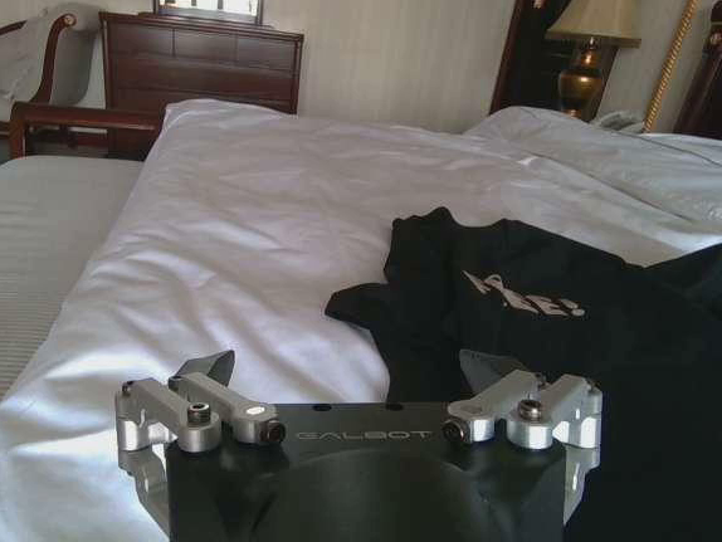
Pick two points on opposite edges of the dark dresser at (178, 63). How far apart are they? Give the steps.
True size ≈ 114.1 cm
Opposite edges: (103, 60), (298, 70)
Size in the image = √((298 − 103)² + (70 − 60)²) = 195 px
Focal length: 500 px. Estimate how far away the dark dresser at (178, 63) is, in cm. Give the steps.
Distance from the camera = focal length × true size / size in the image = 500 × 114.1 / 195 = 292.6 cm
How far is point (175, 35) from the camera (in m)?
2.869
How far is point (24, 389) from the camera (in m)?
0.375
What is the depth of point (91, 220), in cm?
108.8
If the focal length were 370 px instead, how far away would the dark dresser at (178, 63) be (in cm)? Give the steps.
Distance from the camera = focal length × true size / size in the image = 370 × 114.1 / 195 = 216.5 cm
